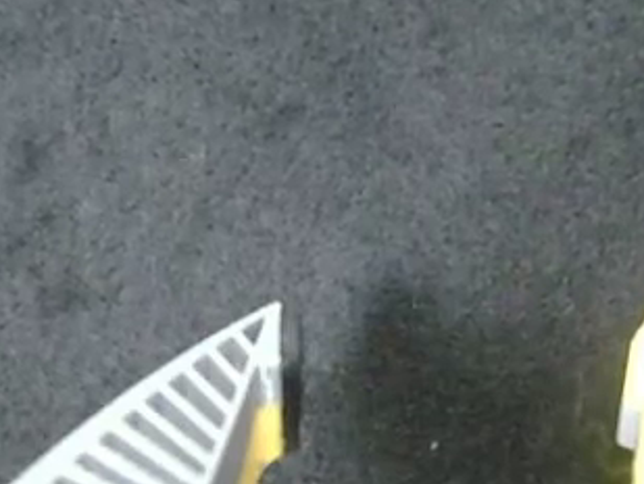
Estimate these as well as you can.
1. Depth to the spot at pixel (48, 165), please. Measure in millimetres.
approx. 147 millimetres
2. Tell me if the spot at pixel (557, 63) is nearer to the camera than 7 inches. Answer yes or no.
yes
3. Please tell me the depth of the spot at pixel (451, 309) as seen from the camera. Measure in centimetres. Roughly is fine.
approx. 14 centimetres
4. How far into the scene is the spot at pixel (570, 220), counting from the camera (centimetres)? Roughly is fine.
approx. 14 centimetres
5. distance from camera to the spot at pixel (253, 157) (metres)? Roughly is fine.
approx. 0.14 metres
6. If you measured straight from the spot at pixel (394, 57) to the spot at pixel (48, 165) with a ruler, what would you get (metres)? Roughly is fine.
approx. 0.06 metres
